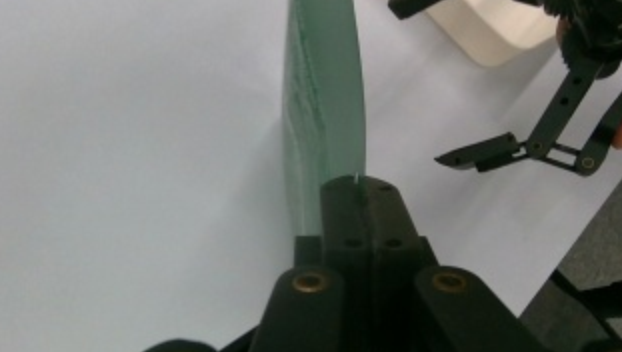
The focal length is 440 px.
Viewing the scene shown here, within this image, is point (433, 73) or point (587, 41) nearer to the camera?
point (587, 41)

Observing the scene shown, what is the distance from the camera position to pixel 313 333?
61 mm

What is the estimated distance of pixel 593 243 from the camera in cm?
116.4

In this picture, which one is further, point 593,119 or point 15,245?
point 593,119

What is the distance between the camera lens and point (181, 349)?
2.35 inches

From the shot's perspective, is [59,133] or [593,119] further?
[593,119]

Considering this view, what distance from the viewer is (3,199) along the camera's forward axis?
270mm

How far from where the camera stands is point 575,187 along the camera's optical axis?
381 mm

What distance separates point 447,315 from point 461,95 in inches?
13.21

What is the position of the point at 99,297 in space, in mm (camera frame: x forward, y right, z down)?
(272, -134, 77)

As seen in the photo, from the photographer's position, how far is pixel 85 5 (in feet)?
1.005

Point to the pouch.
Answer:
[321, 97]

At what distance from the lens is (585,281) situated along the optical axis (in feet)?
3.723

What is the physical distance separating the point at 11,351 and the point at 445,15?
0.386m

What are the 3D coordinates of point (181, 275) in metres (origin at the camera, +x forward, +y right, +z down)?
(0.286, -0.086, 0.066)

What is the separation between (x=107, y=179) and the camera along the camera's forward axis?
28.7cm

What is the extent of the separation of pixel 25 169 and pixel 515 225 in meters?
0.364

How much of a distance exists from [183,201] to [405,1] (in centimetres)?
18.8
